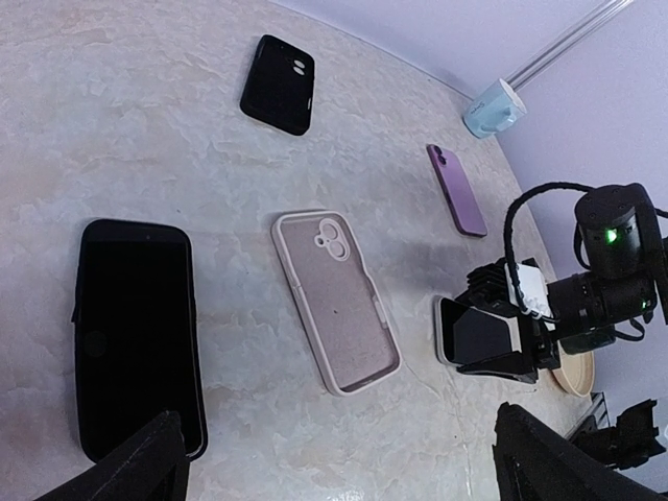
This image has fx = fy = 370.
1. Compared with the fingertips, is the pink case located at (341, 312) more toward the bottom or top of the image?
top
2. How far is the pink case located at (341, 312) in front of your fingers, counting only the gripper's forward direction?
around 18.5 centimetres
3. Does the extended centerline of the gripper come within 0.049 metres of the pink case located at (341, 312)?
nope
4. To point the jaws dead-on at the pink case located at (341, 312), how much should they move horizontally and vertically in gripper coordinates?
right: 0.5 centimetres, down: 9.0 centimetres
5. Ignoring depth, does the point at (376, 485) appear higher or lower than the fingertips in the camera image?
lower
